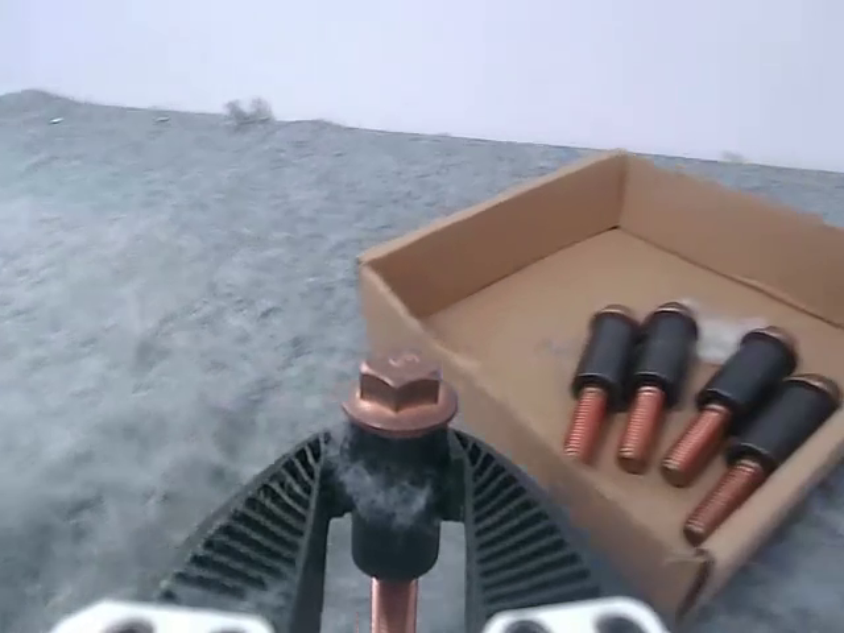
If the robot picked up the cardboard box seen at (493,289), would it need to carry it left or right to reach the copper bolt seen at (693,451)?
right

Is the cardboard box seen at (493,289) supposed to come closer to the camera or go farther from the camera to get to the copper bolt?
closer

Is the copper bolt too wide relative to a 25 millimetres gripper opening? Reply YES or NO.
NO

